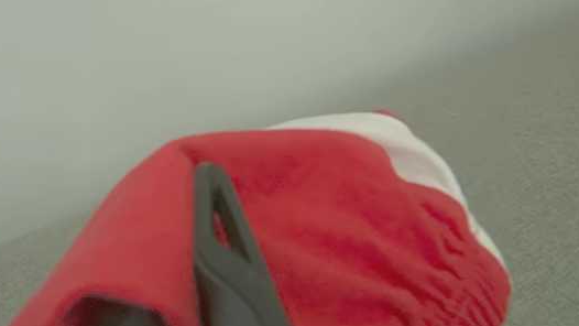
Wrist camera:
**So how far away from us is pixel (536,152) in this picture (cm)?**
31.8 centimetres

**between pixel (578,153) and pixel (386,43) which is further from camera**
pixel (386,43)

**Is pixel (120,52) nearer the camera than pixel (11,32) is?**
nope

